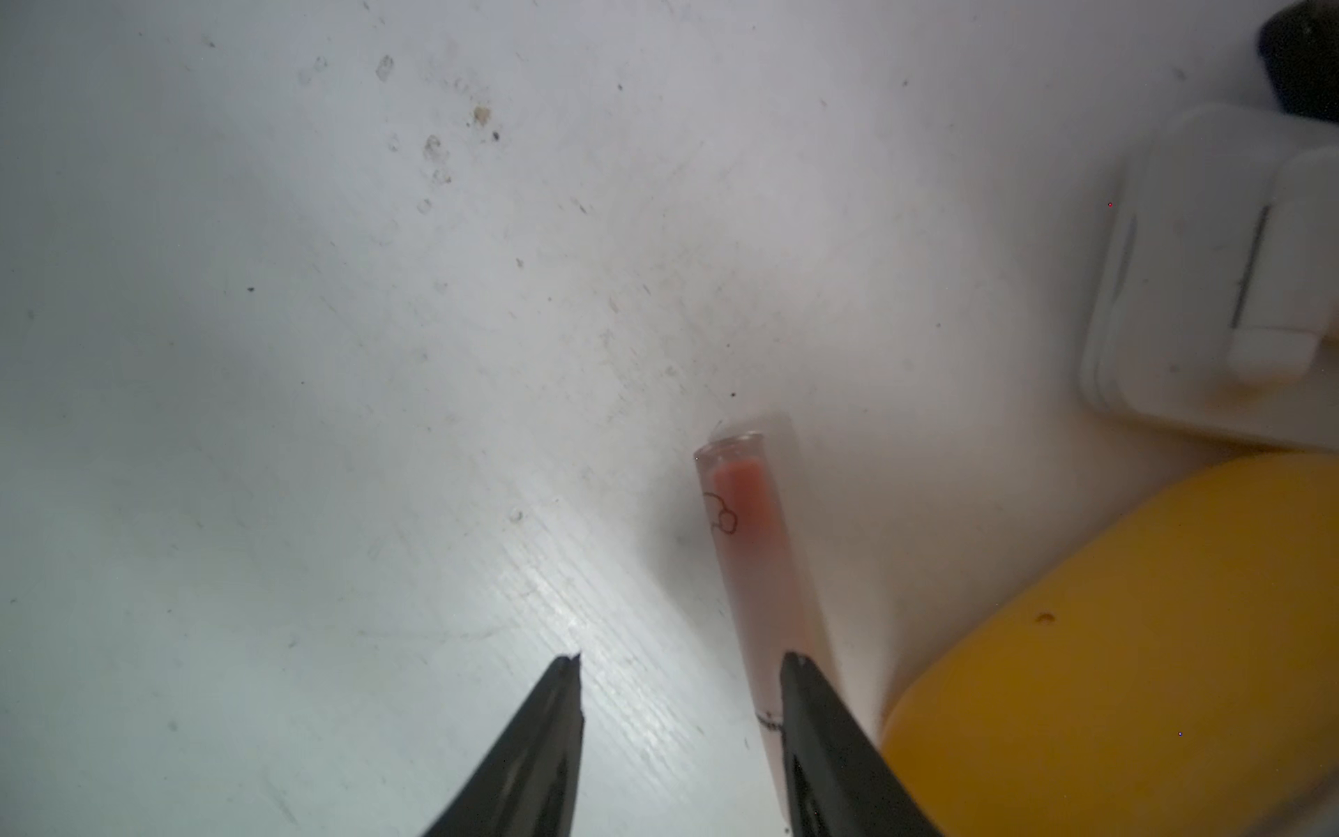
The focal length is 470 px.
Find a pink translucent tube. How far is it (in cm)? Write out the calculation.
Position in the image: (750, 533)
Endpoints: (736, 630), (805, 613)
Apparent size = sqrt((805 - 736)**2 + (630 - 613)**2) = 71 px
True size ~ 1.9 cm
Distance = focal length * true size / apparent size = 470 * 1.9 / 71 = 12.6 cm
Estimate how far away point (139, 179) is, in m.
0.123
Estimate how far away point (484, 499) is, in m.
0.126
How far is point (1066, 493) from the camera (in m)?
0.116
